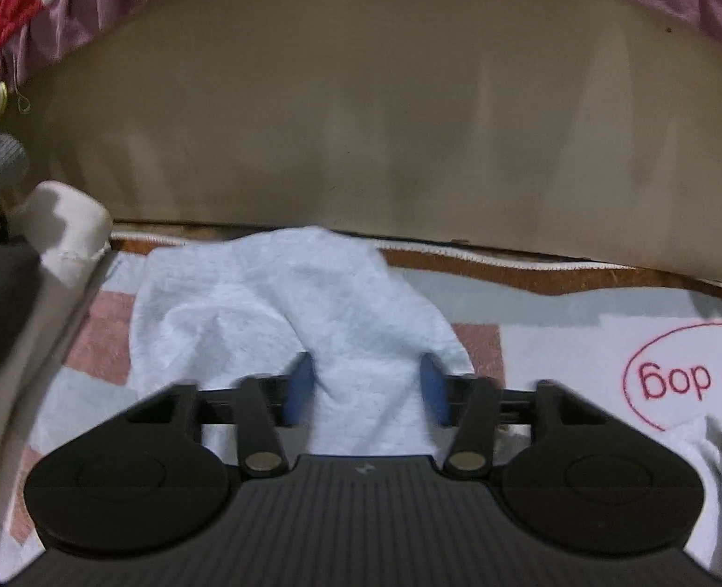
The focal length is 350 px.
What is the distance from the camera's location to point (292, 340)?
14.8 cm

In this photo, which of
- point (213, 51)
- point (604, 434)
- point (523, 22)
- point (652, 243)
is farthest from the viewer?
point (652, 243)

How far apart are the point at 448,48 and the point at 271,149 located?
115mm

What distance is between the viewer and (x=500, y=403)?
0.282 feet

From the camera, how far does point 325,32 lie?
13.5 cm

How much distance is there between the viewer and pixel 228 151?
192mm

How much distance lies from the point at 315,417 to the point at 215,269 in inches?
3.64

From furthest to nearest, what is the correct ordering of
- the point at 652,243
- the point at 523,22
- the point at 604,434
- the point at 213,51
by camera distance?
the point at 652,243 → the point at 213,51 → the point at 523,22 → the point at 604,434

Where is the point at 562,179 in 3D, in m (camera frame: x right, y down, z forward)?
(0.118, -0.067, 0.172)

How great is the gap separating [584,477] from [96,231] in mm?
286

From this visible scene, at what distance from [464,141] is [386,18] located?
78 mm

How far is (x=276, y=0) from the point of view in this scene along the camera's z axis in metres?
0.122

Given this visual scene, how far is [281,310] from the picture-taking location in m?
0.154

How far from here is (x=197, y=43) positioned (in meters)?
0.139

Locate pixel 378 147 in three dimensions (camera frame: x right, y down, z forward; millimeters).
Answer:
(10, -81, 181)

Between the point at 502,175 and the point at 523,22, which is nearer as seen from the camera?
the point at 523,22

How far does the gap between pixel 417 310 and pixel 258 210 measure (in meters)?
0.137

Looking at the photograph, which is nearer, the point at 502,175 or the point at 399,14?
the point at 399,14

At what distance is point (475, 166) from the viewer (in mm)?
178

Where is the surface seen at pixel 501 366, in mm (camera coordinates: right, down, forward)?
(66, 34, 152)

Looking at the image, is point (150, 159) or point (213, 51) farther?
point (150, 159)

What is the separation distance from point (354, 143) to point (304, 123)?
0.100ft

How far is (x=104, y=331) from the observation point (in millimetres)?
172
